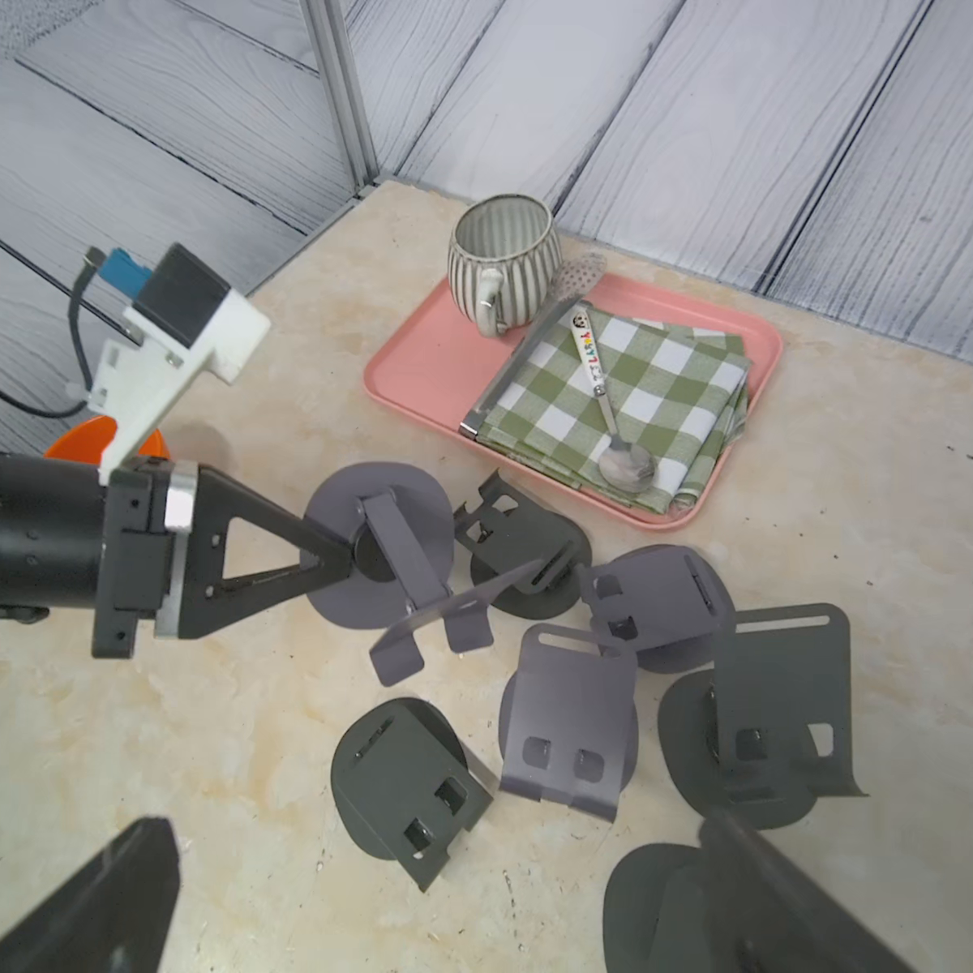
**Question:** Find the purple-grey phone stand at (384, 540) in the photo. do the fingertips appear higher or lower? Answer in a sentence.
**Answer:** The fingertips are lower in the photo.

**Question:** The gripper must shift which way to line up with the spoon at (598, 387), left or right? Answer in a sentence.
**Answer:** For alignment with the spoon at (598, 387), the direction of travel is right.

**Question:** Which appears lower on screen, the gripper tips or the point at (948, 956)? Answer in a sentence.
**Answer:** The point at (948, 956) is lower in the photo.

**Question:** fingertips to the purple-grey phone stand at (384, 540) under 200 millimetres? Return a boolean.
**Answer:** True

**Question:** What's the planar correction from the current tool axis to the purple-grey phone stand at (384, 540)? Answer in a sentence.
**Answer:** In the end effector's frame, pointing the fingers straight at the purple-grey phone stand at (384, 540) calls for a shift of 2.7 centimetres to the left and 3.3 centimetres down.

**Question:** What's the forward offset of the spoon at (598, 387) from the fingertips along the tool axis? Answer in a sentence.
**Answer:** Depth-wise, along the approach, the spoon at (598, 387) lies in front of the fingers by 36.4 centimetres.

